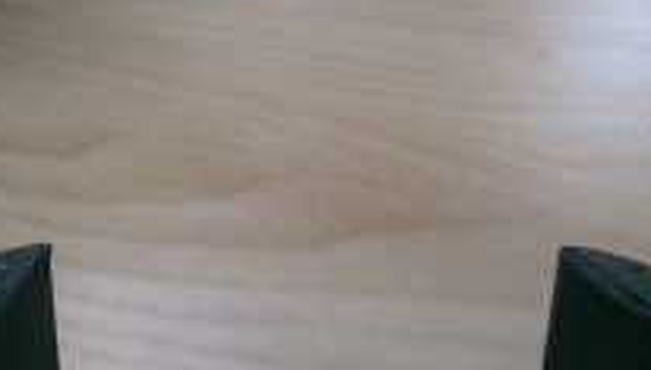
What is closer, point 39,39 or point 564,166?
point 564,166

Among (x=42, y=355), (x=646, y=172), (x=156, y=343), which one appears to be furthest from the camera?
(x=646, y=172)

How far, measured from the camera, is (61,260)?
168 millimetres

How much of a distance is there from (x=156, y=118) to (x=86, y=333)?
7.1cm

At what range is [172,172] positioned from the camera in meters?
0.185

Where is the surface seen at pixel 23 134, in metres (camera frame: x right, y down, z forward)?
(-0.091, -0.015, 0.200)

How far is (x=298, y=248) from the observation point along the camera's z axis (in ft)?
0.542

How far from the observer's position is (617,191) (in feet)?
0.556

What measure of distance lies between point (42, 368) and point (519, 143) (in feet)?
0.438

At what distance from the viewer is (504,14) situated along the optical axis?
216 mm

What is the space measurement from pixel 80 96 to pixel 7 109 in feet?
0.079

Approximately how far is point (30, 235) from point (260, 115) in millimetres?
71

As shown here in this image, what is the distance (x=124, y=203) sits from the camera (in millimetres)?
179

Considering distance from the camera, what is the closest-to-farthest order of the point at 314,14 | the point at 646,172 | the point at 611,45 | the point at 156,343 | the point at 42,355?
the point at 42,355, the point at 156,343, the point at 646,172, the point at 611,45, the point at 314,14

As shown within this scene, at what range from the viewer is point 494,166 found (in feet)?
0.583

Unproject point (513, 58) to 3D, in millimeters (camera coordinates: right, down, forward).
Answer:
(52, -35, 203)

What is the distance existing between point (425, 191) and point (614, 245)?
0.044 metres

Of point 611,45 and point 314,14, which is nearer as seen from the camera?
point 611,45

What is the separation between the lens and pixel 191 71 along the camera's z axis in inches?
8.35

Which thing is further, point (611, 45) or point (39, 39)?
point (39, 39)

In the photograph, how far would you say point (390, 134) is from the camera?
7.39 inches

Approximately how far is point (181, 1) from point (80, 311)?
0.122m

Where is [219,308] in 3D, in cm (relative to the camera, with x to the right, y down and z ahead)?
(-2.5, 2.9, 15.6)
